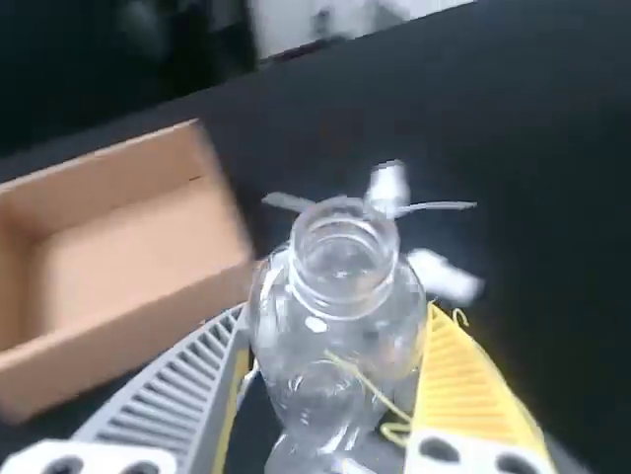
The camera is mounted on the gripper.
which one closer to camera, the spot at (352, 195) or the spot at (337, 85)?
spot at (352, 195)

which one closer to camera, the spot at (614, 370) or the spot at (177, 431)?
spot at (177, 431)

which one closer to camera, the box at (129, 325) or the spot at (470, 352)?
spot at (470, 352)

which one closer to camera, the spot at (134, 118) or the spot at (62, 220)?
spot at (62, 220)

